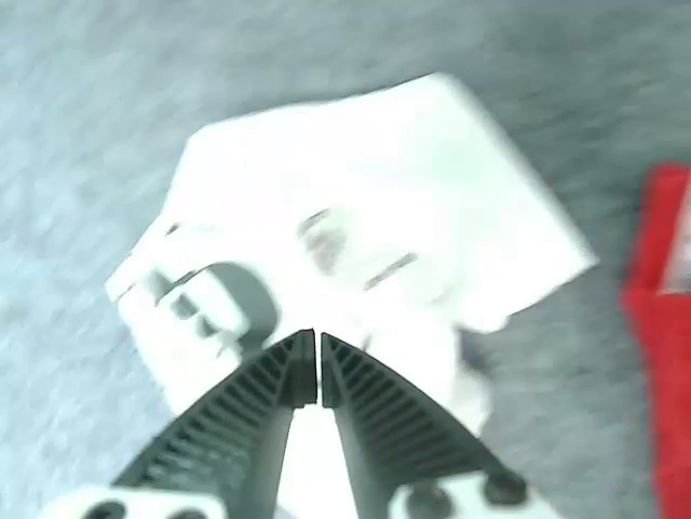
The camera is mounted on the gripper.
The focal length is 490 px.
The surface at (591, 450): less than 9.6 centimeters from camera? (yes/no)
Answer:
No.
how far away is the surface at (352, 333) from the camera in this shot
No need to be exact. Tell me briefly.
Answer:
From where the picture was taken, the surface at (352, 333) is about 18 centimeters away.
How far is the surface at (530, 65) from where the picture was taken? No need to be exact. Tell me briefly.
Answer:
From the viewpoint of this photo, the surface at (530, 65) is 20 centimeters away.
